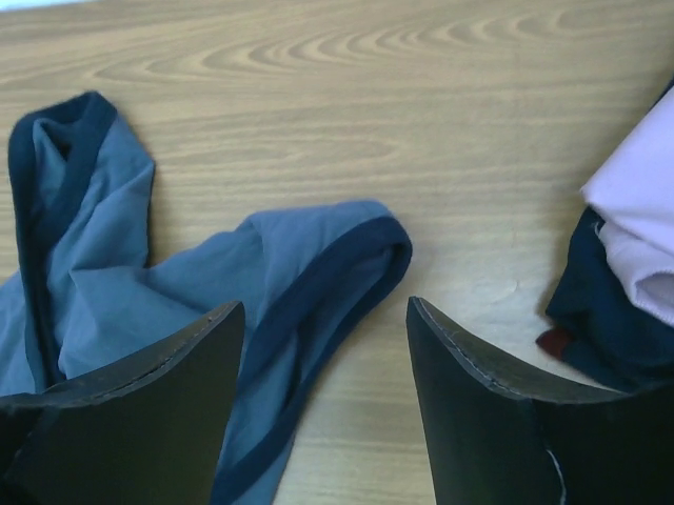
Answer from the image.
So how far away from us is the spot at pixel column 299, row 101 in this picture?
Answer:
10.9 in
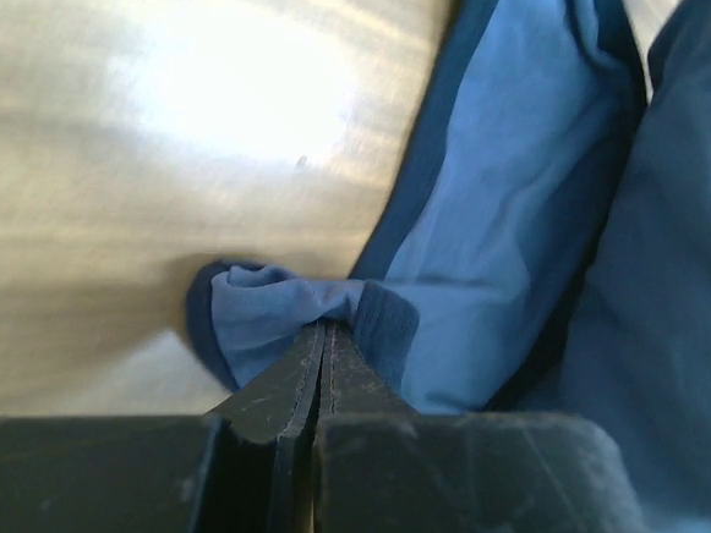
So how far away from us is the spot at pixel column 228, row 374 in this picture?
Answer:
6.1 in
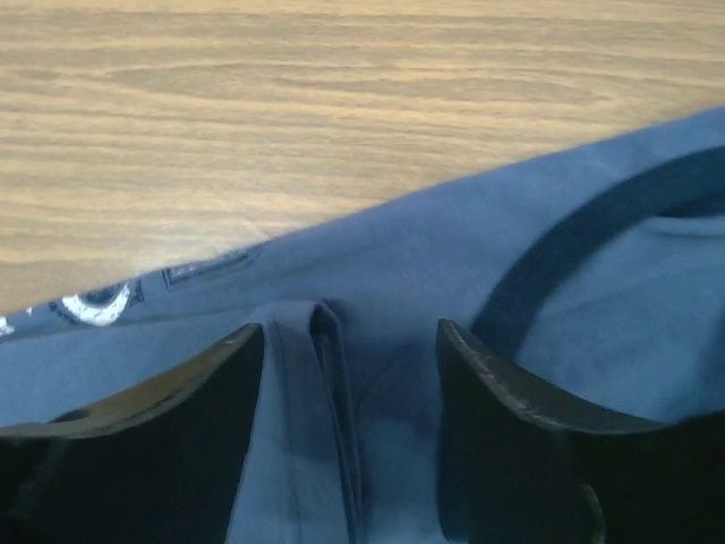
So how far away from us is the spot at pixel column 624, row 31 in this picture?
Answer:
7.0 in
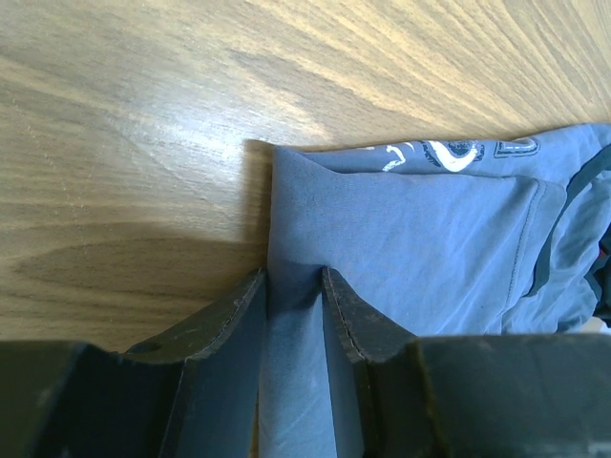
So how far away from us is the spot at pixel column 340, row 289 in this picture?
Answer:
4.5 in
